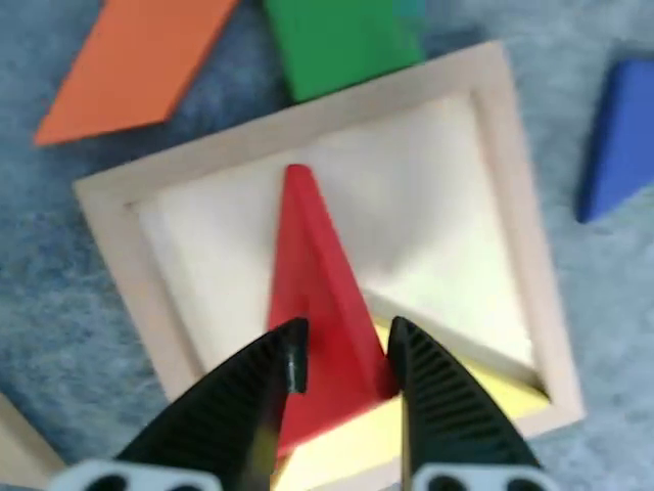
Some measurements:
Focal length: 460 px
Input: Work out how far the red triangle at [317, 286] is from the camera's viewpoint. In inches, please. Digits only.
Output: 4.6
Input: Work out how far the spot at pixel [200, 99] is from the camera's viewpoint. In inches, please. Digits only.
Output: 5.1
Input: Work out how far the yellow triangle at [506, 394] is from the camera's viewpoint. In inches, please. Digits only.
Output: 5.7
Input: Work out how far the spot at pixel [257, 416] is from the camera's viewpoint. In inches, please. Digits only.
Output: 3.5
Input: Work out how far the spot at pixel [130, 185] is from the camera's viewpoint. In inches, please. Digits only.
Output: 4.9
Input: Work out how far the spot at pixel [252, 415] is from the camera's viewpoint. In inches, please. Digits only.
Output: 3.5
